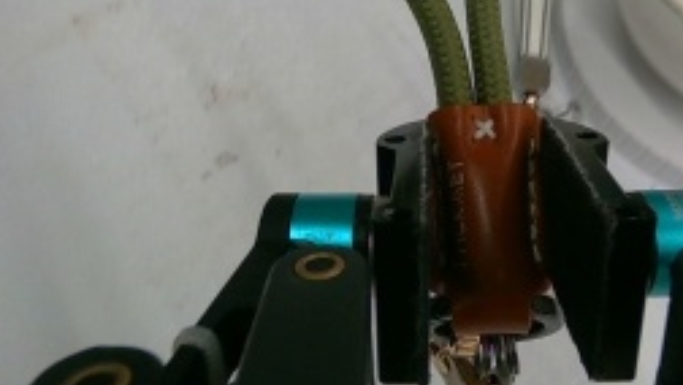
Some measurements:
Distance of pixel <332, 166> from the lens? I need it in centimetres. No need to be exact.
25 cm
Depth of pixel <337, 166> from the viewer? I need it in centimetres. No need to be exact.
25 cm
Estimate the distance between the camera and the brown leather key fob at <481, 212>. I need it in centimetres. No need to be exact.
9 cm
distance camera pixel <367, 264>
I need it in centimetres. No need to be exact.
7 cm
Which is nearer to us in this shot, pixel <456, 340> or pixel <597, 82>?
Pixel <456, 340>
